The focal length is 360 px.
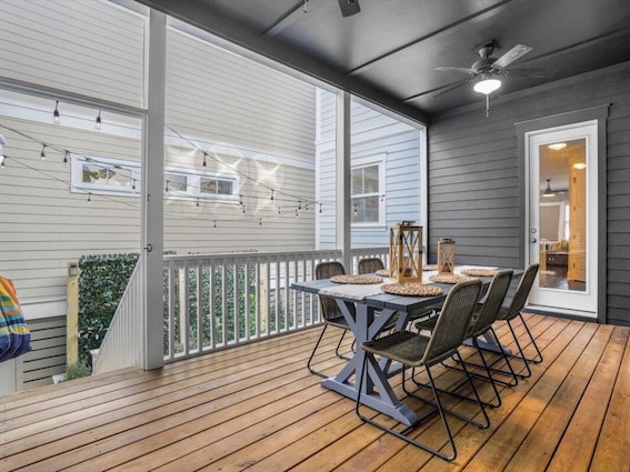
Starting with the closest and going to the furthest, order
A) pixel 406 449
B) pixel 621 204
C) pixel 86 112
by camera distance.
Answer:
pixel 406 449, pixel 86 112, pixel 621 204

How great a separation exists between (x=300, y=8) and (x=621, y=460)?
365cm

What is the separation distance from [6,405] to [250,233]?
2.97 meters

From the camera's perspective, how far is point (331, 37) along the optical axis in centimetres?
353

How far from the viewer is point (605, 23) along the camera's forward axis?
10.7 feet

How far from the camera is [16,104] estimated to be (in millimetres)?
2902

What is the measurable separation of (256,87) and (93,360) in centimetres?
394

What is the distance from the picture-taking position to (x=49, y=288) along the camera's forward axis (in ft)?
11.2

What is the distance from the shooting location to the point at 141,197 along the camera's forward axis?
113 inches

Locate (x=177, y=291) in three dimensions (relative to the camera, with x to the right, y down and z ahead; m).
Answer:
(-1.47, 0.59, 3.95)

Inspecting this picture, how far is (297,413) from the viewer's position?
87.9 inches

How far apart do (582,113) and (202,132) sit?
463cm

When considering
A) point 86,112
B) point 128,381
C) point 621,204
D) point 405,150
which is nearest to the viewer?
point 128,381

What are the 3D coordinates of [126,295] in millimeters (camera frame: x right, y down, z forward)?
(-1585, 505, 3116)

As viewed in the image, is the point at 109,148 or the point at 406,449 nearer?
the point at 406,449

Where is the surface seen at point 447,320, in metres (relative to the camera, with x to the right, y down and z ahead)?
(0.68, 0.44, 1.86)

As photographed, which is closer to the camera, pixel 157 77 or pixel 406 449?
pixel 406 449

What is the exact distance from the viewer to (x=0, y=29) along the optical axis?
2.56m

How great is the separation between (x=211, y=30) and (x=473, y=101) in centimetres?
381

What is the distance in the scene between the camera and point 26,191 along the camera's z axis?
3.28 m

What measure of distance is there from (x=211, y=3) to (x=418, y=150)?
13.0ft

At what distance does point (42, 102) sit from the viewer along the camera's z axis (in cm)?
286
